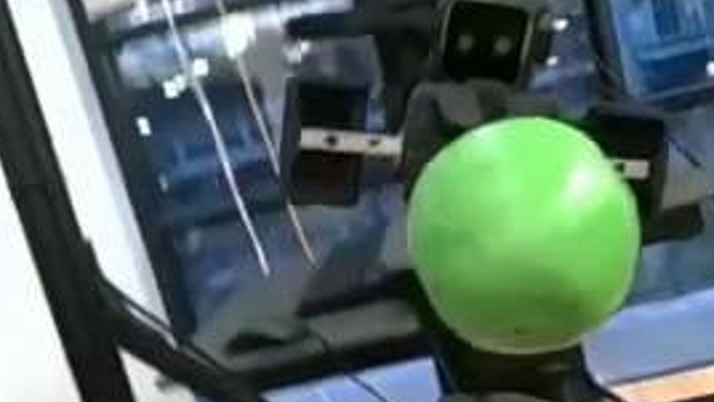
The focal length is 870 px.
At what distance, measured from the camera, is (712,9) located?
3525 millimetres

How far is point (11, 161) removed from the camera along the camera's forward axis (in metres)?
0.71

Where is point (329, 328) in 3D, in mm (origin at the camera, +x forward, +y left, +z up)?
(1160, 36, -174)

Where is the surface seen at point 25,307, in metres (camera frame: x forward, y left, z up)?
(3.563, 1.351, -0.441)

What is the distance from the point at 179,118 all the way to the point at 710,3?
227.6 cm

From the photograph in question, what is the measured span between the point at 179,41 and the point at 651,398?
3.29m

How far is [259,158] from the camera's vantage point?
380.9 cm

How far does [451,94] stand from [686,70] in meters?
3.48

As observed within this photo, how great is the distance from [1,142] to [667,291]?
331.6 centimetres

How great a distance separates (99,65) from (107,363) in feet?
10.90

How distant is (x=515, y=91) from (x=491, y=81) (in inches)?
0.55

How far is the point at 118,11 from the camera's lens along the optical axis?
381.0 cm

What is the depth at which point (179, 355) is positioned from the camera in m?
0.74

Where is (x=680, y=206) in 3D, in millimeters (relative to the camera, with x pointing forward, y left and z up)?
(1049, -401, -7)

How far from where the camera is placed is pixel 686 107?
3.59 m

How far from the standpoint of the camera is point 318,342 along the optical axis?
1.11m

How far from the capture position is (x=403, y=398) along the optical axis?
1113 mm

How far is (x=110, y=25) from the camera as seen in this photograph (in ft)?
12.54
